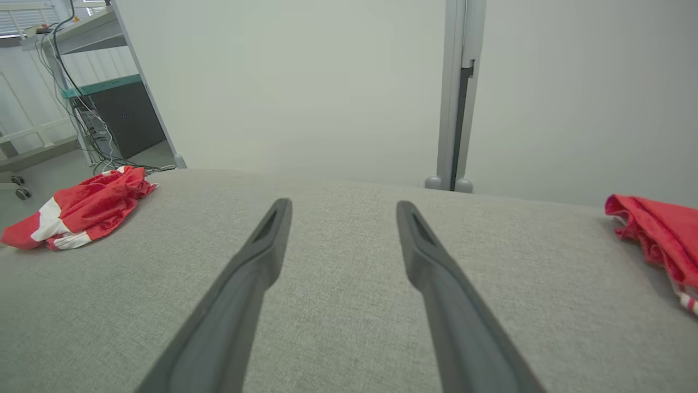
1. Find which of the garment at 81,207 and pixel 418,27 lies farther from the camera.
Pixel 418,27.
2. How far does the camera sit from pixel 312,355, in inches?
About 7.2 inches.
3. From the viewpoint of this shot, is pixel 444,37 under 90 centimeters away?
Yes.
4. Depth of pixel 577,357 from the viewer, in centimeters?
About 16.2 centimeters.
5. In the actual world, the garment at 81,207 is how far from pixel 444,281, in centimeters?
About 47.2 centimeters.
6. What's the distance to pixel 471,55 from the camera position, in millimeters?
About 505 millimeters.
